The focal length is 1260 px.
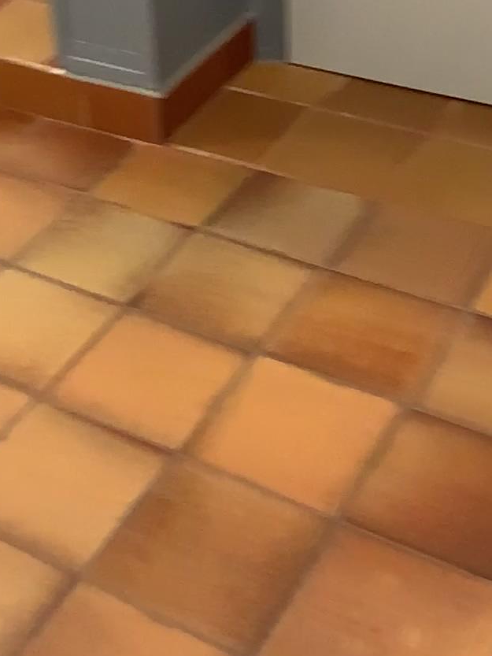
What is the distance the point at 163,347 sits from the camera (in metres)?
2.05

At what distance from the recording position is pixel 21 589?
5.50ft

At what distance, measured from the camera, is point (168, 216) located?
2.32m

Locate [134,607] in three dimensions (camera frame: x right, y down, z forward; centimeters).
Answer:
(-14, 35, 166)

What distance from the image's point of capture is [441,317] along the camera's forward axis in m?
2.09

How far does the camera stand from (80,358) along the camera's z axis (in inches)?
79.7

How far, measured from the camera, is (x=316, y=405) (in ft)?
6.36

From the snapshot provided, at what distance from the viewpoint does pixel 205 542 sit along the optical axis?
174 cm

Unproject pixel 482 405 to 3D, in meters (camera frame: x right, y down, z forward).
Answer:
(0.35, 0.11, 1.93)

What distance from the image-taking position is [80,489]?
1.81 meters

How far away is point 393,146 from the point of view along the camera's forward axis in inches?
97.6
